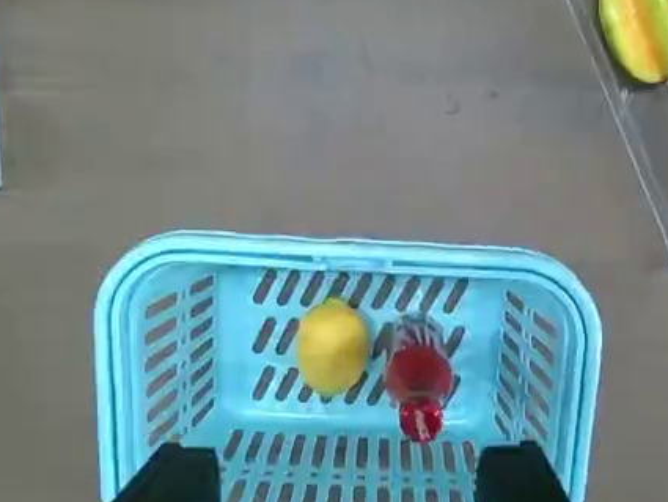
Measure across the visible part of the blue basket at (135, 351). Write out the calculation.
True size ≈ 32.1 cm
Edges: (95, 397), (592, 424)
Apparent size = √((592 - 95)² + (424 - 397)²) = 498 px
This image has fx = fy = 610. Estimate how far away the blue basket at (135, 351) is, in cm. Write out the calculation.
Distance from the camera = focal length × true size / apparent size = 610 × 32.1 / 498 = 39.3 cm
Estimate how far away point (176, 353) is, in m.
0.47
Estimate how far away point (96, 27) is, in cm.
51.9
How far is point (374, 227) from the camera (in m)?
0.55
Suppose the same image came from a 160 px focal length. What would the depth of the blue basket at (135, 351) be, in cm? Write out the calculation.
Distance from the camera = focal length × true size / apparent size = 160 × 32.1 / 498 = 10.3 cm
